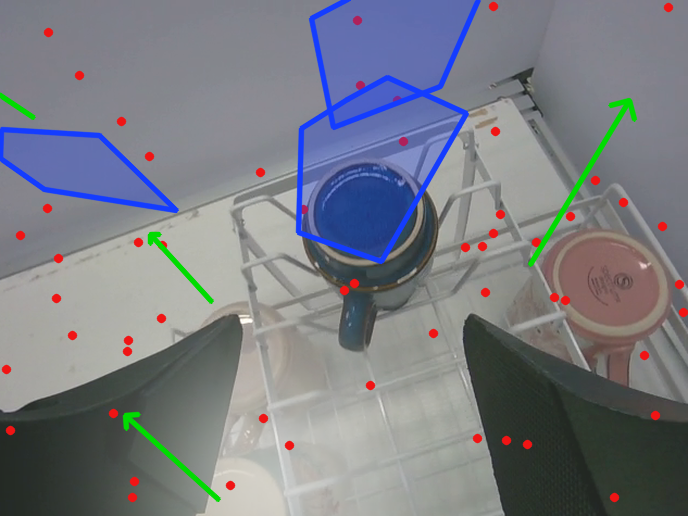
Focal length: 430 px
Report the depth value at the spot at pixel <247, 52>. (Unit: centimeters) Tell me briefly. It's roughly 43.8 centimetres from the lens.
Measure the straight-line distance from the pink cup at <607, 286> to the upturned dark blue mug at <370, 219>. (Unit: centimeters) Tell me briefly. approx 20.8 centimetres
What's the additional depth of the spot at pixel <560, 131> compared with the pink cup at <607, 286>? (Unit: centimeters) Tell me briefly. 25.6 centimetres.
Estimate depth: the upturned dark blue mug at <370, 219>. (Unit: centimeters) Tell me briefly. I'd estimate 18.1 centimetres.
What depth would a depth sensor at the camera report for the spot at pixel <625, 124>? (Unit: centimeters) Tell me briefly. Depth: 43.9 centimetres.
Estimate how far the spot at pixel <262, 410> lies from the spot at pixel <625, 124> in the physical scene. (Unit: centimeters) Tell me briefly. approx 45.3 centimetres
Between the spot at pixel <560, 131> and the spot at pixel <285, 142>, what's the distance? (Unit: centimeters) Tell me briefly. About 35.9 centimetres, straight-line.
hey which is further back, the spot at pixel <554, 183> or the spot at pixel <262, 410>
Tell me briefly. I think the spot at pixel <554, 183>.
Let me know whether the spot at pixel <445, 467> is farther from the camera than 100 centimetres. no
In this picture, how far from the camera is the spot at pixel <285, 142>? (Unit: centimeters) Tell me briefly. Maybe 57.0 centimetres.
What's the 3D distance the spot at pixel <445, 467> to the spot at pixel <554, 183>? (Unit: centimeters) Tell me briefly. It comes to 34.1 centimetres.
